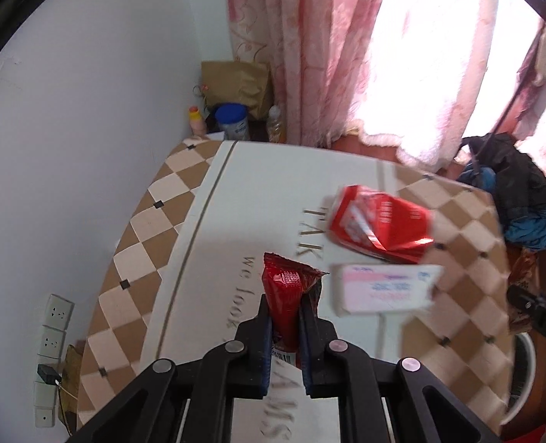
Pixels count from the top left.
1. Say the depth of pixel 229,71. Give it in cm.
79.8 centimetres.
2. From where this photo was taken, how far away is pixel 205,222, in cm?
28.1 centimetres.
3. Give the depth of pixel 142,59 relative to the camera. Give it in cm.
51.5 centimetres.
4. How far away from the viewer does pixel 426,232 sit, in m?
0.191 metres.
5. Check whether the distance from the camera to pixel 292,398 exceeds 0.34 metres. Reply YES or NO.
NO.
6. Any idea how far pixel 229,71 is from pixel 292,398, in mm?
1007 millimetres.
